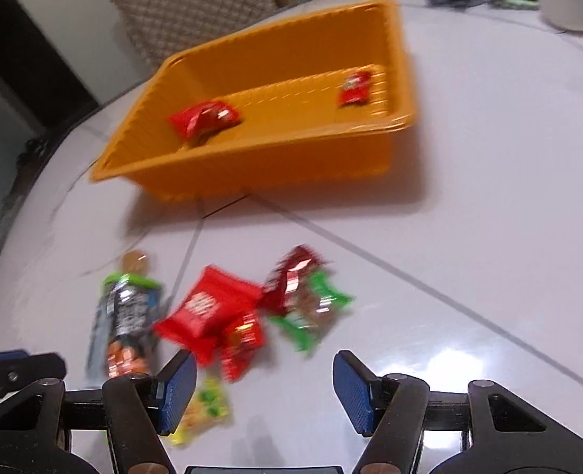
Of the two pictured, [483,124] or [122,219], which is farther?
[122,219]

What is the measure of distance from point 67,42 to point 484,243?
149.0cm

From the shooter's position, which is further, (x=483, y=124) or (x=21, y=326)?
(x=21, y=326)

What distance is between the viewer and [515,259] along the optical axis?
8.73 inches

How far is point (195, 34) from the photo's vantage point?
107.0 cm

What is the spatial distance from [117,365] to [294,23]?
1.182 ft

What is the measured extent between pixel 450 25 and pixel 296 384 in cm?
43.1

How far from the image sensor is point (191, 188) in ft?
1.145

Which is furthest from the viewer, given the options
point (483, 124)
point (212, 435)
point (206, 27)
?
point (206, 27)

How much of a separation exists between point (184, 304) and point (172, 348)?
0.145 feet

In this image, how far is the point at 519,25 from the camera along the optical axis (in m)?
0.363

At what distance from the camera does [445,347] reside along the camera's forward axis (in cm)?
20.7

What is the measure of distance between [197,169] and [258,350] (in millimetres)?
155

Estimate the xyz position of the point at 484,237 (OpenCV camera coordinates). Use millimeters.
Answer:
(127, -2, 238)

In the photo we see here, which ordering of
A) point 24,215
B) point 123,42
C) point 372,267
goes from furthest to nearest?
point 123,42, point 24,215, point 372,267

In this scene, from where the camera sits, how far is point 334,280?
259 mm

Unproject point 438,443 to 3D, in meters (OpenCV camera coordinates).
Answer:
(0.077, 0.103, 0.172)

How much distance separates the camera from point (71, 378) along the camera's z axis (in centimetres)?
28.3

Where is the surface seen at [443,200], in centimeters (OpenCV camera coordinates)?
(10.7, -2.7, 26.6)

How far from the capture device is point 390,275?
247mm

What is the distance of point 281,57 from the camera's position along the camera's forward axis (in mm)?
404

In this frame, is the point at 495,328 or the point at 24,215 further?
the point at 24,215

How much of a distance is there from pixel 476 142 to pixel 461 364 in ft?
0.584
